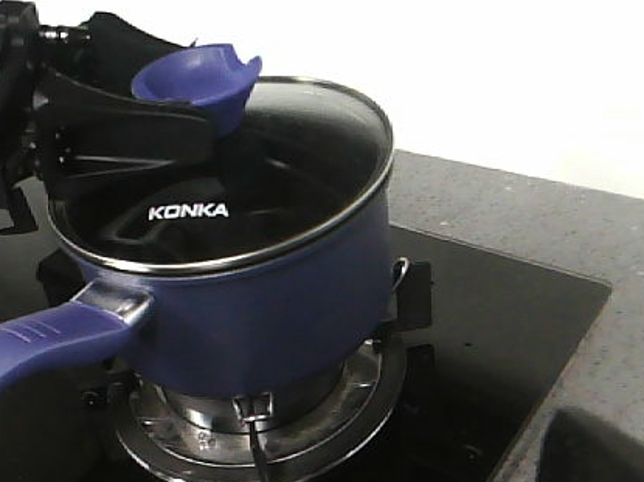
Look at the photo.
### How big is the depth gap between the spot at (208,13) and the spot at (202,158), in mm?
363 millimeters

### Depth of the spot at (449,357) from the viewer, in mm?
450 millimeters

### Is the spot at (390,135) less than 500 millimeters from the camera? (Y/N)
Y

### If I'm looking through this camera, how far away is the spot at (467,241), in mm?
544 millimeters

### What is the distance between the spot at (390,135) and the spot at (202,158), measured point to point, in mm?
91 millimeters

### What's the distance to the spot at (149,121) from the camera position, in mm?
329 millimeters

